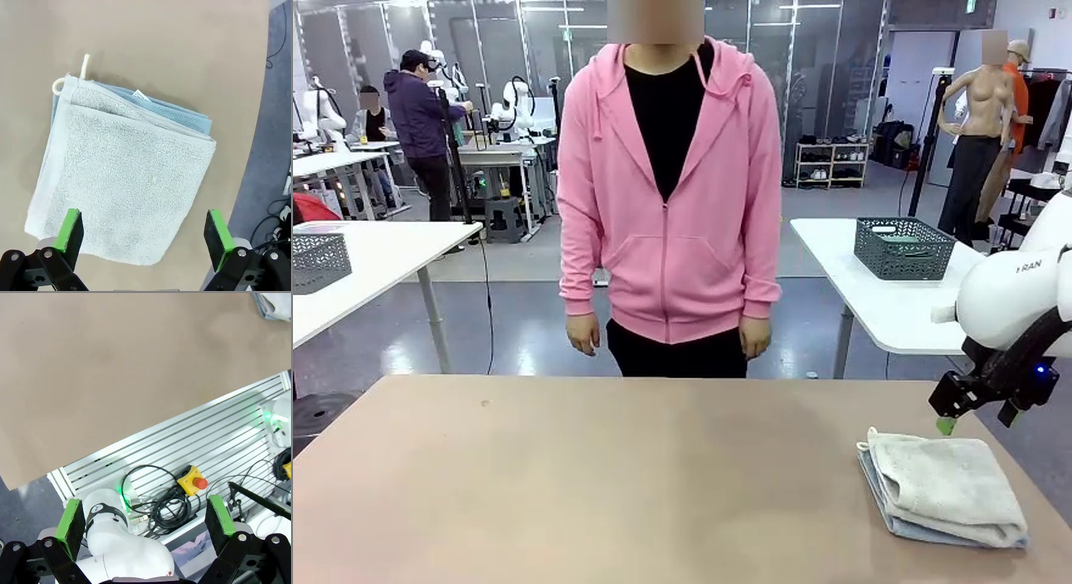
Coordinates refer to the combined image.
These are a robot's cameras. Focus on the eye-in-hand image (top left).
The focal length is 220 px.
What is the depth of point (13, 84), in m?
0.242
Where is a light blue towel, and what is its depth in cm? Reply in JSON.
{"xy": [184, 116], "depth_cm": 22.9}
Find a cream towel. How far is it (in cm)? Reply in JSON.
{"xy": [127, 182], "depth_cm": 23.5}
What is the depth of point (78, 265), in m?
0.291
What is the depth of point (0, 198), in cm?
26.8
